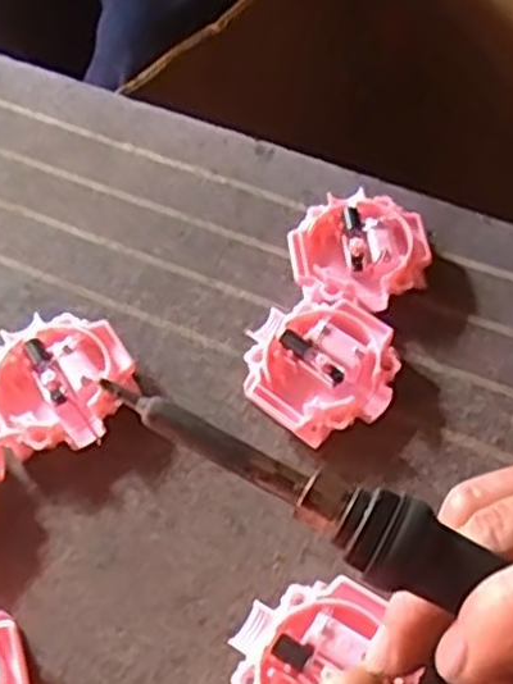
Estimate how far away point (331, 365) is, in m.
0.305
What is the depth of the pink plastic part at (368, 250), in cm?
34.0
